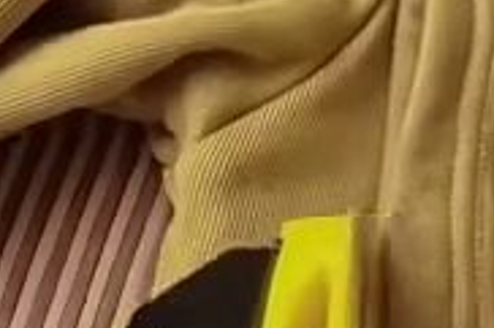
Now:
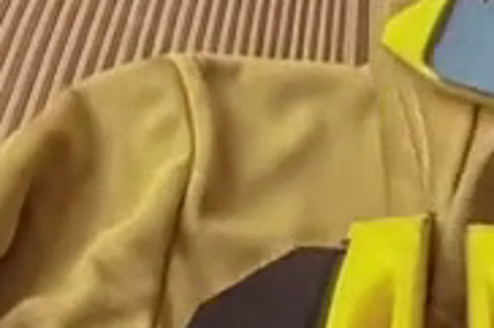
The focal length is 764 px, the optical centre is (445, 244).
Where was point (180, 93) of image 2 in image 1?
out of view
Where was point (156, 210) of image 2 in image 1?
out of view
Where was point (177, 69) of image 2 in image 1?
out of view
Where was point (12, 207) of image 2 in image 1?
out of view
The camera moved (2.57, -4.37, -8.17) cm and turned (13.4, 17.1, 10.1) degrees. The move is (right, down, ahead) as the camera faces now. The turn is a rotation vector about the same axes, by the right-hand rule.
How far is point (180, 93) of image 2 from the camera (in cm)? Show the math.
Match in image 1: out of view, so can't triangulate
Depth by eye ≈ 32.9 cm
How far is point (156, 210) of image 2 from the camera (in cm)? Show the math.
Match in image 1: out of view, so can't triangulate
Depth by eye ≈ 29.7 cm
